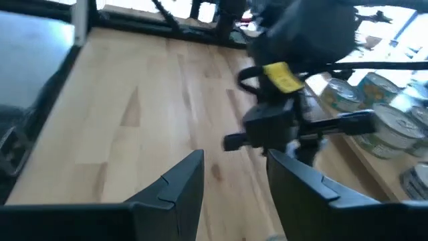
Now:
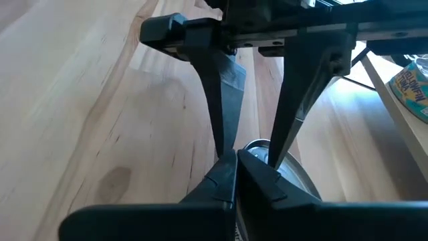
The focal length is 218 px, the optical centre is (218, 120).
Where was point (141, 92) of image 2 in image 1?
[205, 132]
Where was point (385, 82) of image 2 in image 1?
[318, 95]
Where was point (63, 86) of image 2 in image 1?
[175, 138]
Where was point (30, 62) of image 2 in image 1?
[158, 131]
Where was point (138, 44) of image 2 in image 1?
[191, 109]
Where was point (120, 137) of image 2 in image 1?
[208, 153]
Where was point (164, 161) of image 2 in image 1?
[228, 159]
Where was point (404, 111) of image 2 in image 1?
[330, 108]
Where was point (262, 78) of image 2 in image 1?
hidden
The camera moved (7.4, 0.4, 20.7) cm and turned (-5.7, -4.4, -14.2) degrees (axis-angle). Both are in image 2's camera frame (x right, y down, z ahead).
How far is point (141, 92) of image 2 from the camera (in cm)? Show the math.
Match in image 1: (205, 132)
Lens distortion: small
Without the rotation = (205, 132) rotated by (5.7, 4.4, 14.2) degrees = (222, 109)
Disparity in x = 222 - 141 = 81 px
Pixels from centre = 222 - 218 = 4 px
Depth = (focal length × move right - pixels from centre × move ahead) / disparity = (218 × 7.4 - 4 × 20.7) / 81 = (1613.2 - 82.8) / 81 = 1530.4 / 81 = 18.9 cm
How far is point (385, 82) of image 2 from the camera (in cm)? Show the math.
Match in image 1: (318, 95)
Lens distortion: small
Without the rotation = (318, 95) rotated by (5.7, 4.4, 14.2) degrees = (346, 100)
Disparity in x = 346 - 385 = -39 px
Pixels from centre = 346 - 218 = 128 px
Depth = (focal length × move right - pixels from centre × move ahead) / disparity = (218 × 7.4 - 128 × 20.7) / (-39) = (1613.2 - 2649.6) / (-39) = -1036.4 / (-39) = 26.6 cm
